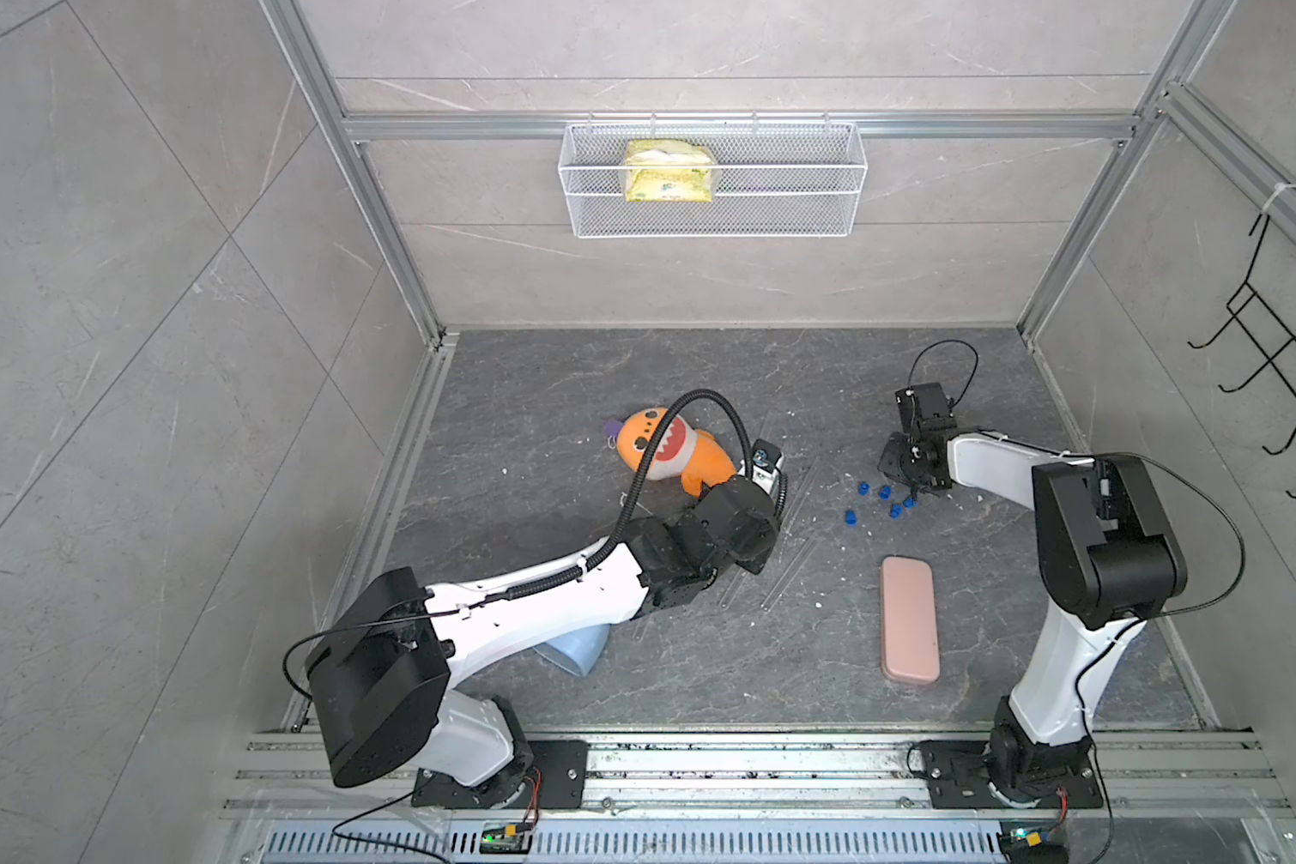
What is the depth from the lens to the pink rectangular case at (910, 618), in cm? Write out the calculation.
Edge pixels: (910, 557), (910, 679)
True size ≈ 16.5 cm
Size in the image = 679 − 557 = 122 px
Focal length ≈ 630 px
Distance = focal length × true size ÷ size in the image = 630 × 16.5 ÷ 122 = 85.2 cm
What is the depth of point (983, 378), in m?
1.171
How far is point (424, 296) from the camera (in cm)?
119.0
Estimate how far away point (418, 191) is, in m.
1.040
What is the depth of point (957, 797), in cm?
73.6
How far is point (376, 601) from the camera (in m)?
0.445
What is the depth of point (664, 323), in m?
1.270
